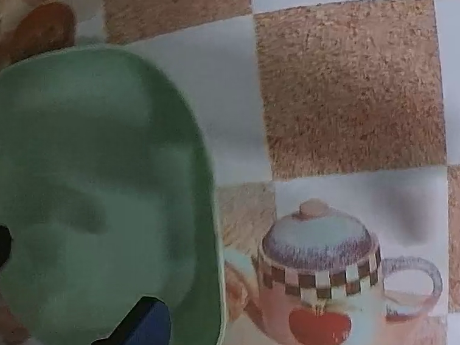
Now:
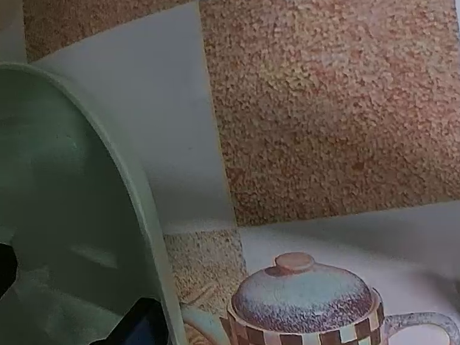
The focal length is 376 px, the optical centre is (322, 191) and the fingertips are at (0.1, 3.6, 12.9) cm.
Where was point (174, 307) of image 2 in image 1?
[220, 241]
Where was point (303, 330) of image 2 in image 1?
[316, 268]
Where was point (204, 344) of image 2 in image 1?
[235, 281]
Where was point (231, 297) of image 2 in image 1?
[262, 238]
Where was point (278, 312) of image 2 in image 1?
[298, 252]
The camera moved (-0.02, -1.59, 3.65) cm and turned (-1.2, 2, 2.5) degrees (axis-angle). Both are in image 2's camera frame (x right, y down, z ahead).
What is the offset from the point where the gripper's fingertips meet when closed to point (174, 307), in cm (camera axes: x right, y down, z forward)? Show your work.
Same point in image 1: (220, 241)
Lens distortion: too large to triangulate
Depth: about 9.9 cm
Right of the camera: about -4.3 cm
Down from the camera: about 3.3 cm
From the fingertips = (right, down, depth) - fingertips = (-4.3, 3.3, 9.9) - (0.1, 3.6, 12.9) = (-4.4, -0.3, -3.0) cm
Is that point where the fingertips would close? maybe
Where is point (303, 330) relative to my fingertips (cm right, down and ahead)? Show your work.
Same point in image 1: (316, 268)
Lens distortion: small
Without the rotation = (316, 268) rotated by (1.2, -2, -2.5) degrees = (306, 260)
Disparity in y = 260 - 330 = -70 px
Pixels from centre = 260 - 191 = 69 px
Depth = (focal length * move down - pixels from centre * move ahead) / disparity = (376 * (-1.59) - 69 * 3.65) / (-70) = (-597.84 - 251.85) / (-70) = -849.69 / (-70) = 12.1 cm
Right of the camera: about -0.6 cm
Down from the camera: about 4.7 cm
From the fingertips = (right, down, depth) - fingertips = (-0.6, 4.7, 12.1) - (0.1, 3.6, 12.9) = (-0.7, 1.1, -0.8) cm
Is that point where the fingertips would close? yes
